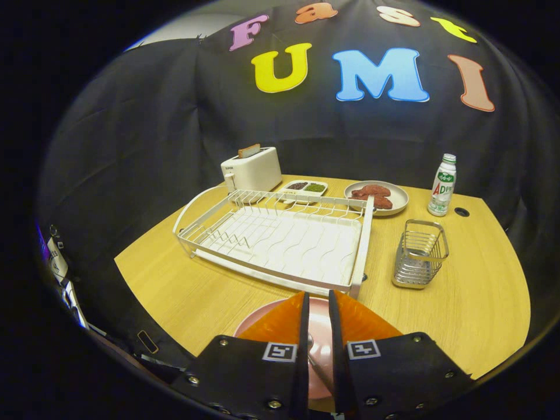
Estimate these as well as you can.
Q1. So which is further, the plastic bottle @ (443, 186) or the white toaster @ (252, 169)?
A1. white toaster

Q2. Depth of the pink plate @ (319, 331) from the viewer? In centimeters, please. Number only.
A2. 20.6

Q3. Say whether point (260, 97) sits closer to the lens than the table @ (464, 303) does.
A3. no

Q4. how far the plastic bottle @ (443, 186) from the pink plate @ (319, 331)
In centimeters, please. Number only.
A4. 46.5

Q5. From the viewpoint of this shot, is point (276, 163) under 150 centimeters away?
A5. yes

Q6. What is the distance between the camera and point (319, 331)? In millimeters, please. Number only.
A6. 206

